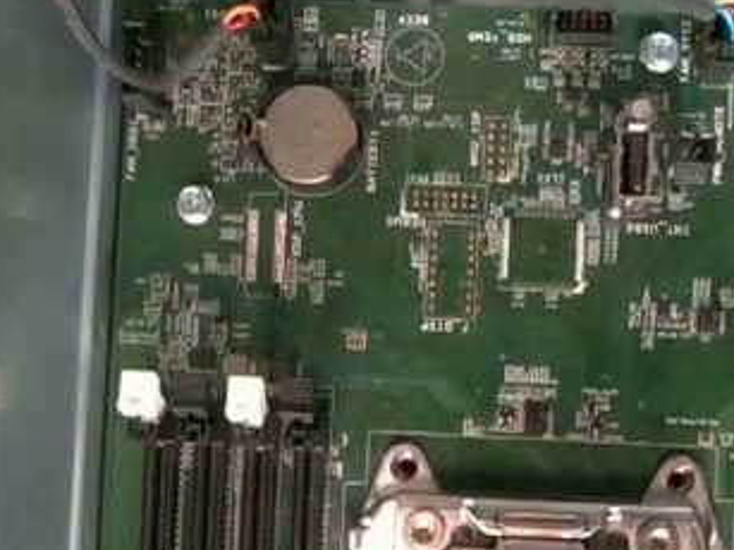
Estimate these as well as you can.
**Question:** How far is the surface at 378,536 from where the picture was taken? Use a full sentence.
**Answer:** From where the picture was taken, the surface at 378,536 is about 187 millimetres away.

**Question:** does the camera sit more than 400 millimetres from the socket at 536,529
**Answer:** nope

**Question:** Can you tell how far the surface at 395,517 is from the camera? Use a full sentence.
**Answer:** The surface at 395,517 lies at roughly 185 millimetres from the camera.

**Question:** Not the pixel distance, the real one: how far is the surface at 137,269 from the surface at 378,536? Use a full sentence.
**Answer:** The actual distance between the surface at 137,269 and the surface at 378,536 is close to 75 millimetres.

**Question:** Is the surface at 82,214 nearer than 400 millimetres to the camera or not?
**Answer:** yep

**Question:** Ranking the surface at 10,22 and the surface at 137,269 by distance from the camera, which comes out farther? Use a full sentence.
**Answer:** Comparing how far the surface at 10,22 and the surface at 137,269 are from the camera, the farther is the surface at 137,269.

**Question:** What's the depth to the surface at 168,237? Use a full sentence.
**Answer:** From where the picture was taken, the surface at 168,237 is about 205 millimetres away.

